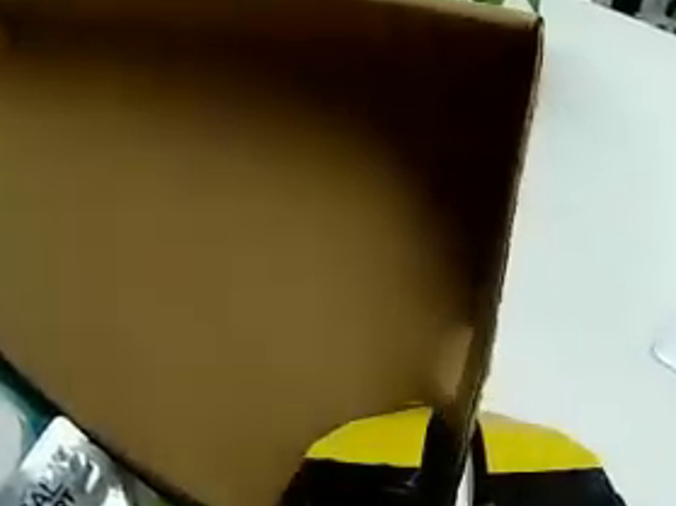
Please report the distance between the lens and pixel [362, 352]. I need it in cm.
Somewhere near 13.9cm.
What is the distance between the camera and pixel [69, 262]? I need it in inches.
Its depth is about 7.3in.
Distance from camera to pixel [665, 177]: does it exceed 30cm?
yes
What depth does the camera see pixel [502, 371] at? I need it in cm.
Roughly 28.0cm from the viewpoint.
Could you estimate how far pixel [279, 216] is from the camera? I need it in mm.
Its depth is about 155mm.
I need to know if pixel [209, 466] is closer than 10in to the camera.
yes
